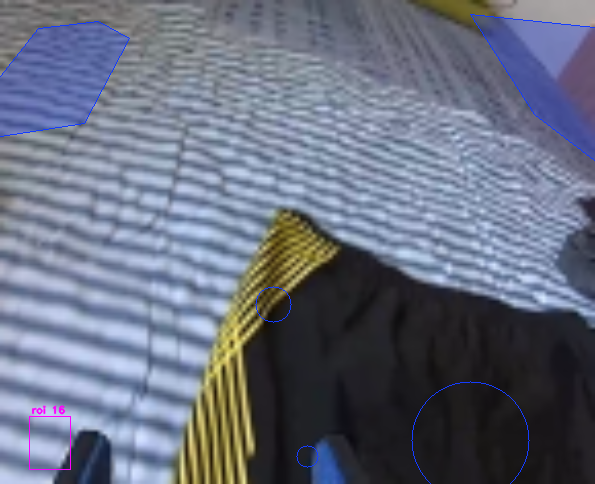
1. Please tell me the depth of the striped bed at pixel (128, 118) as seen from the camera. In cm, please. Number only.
45.2
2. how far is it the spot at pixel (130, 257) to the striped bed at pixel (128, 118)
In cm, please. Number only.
16.9
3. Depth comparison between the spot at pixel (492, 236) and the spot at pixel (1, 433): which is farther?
spot at pixel (492, 236)
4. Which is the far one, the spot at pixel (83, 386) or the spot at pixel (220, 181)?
spot at pixel (220, 181)
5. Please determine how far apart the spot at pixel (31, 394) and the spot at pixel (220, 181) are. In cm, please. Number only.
24.1
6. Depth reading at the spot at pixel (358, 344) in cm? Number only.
36.0
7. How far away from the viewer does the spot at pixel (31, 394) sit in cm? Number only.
25.9
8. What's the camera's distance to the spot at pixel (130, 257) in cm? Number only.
34.9
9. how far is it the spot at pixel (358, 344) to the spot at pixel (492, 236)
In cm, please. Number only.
27.6
